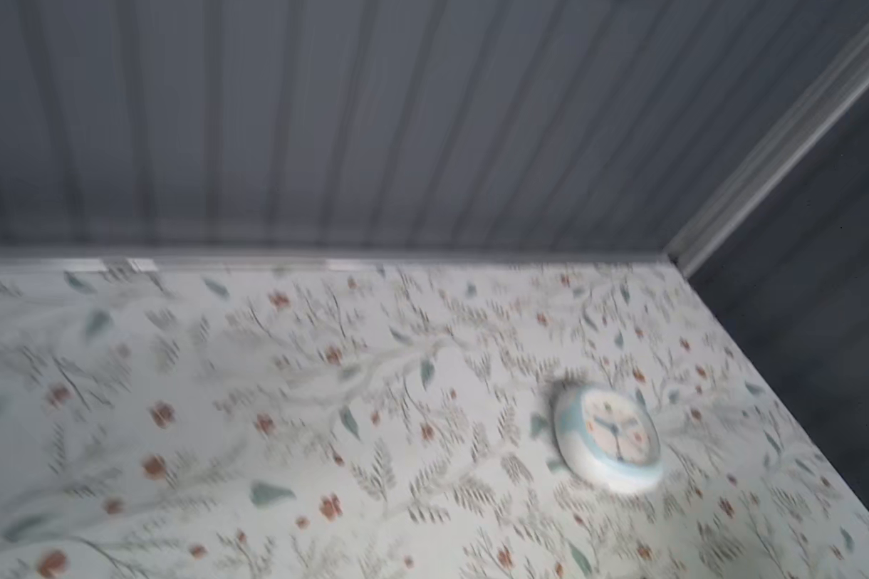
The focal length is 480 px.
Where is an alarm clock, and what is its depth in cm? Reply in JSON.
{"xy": [607, 442], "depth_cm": 44.5}
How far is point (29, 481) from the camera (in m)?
0.31
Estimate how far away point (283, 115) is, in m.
0.42
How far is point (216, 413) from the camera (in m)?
0.38
